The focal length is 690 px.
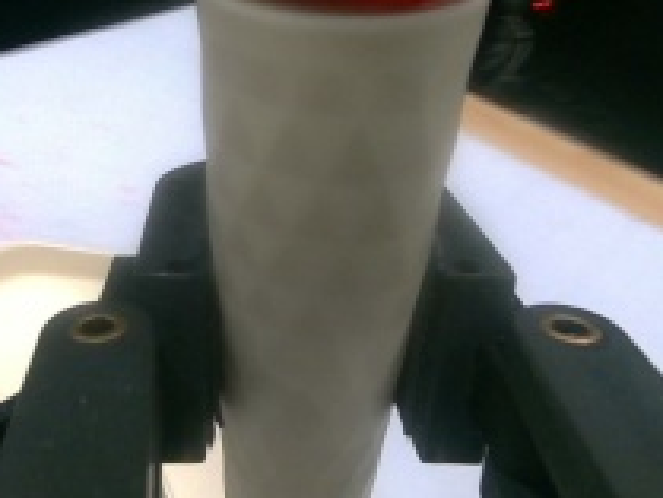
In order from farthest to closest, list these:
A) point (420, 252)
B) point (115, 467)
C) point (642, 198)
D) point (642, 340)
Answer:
point (642, 198)
point (642, 340)
point (420, 252)
point (115, 467)

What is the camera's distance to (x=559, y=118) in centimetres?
197.9

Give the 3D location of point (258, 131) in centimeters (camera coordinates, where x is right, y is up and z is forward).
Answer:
(-0.7, 1.0, 6.1)

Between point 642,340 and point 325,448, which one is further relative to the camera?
point 642,340

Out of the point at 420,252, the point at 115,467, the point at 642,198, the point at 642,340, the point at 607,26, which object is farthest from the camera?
the point at 607,26

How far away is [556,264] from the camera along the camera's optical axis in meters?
0.393

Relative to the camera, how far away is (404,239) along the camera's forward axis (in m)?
0.070

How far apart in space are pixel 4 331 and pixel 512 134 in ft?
1.289

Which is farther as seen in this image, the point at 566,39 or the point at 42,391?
the point at 566,39

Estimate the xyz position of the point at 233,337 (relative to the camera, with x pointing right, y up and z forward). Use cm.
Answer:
(-1.1, -1.0, 7.9)

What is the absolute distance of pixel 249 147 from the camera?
6.2 cm

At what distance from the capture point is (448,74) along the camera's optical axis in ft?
0.196

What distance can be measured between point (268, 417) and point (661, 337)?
0.326 meters

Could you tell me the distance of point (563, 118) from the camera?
197.3cm

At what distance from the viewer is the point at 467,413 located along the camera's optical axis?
0.085 metres

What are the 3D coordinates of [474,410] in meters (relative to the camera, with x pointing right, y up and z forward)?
(0.016, -0.019, 0.085)

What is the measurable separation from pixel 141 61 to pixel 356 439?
1.509ft

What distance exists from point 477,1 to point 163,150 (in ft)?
1.227

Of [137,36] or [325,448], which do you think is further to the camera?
[137,36]

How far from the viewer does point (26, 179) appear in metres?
0.361

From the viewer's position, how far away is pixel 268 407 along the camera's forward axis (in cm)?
8.2

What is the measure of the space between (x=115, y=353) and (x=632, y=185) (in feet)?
1.634
